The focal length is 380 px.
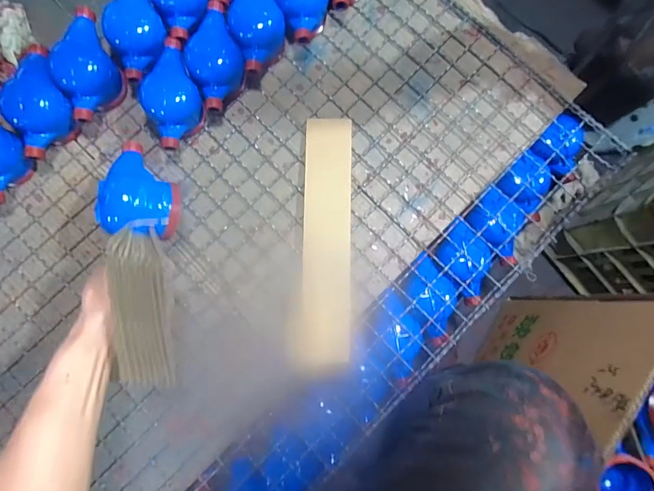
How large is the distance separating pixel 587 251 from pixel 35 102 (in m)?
0.88

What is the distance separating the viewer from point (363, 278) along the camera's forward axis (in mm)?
574

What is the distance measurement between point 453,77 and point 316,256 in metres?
0.36

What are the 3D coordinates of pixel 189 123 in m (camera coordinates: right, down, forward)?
(-0.205, -0.182, 0.566)

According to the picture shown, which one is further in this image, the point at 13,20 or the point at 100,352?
the point at 13,20

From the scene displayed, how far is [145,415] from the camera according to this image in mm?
553

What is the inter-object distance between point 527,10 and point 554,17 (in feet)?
0.19

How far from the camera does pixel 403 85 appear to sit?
60.8cm

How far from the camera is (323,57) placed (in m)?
0.61

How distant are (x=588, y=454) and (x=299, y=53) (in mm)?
622

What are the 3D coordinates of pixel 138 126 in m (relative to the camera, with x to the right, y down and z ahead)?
(-0.298, -0.187, 0.600)

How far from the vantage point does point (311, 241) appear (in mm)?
577

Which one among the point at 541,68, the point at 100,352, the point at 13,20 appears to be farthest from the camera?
the point at 13,20

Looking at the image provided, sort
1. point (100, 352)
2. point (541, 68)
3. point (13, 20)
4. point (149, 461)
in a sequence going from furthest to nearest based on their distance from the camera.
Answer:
1. point (13, 20)
2. point (541, 68)
3. point (149, 461)
4. point (100, 352)

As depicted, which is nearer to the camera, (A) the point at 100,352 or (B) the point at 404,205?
(A) the point at 100,352

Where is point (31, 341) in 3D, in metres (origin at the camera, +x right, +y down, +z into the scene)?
(-0.438, 0.142, 0.562)

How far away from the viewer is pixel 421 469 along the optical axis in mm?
307

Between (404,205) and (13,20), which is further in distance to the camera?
(13,20)

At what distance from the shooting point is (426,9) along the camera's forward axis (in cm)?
61.3

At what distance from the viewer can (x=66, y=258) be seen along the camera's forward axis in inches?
22.73

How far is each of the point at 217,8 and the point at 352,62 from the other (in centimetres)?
21.6

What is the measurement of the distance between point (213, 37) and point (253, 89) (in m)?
0.09

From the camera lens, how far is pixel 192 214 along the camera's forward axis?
1.942 feet
